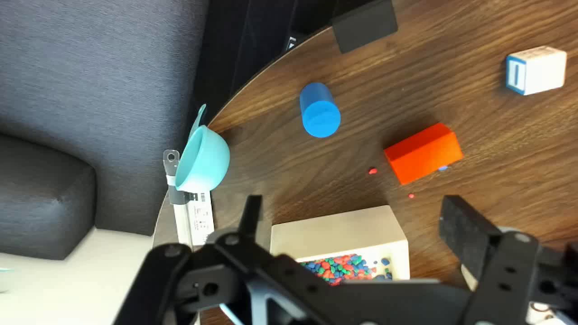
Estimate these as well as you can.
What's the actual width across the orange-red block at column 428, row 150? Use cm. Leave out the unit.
3.9
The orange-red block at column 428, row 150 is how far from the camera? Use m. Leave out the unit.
0.308
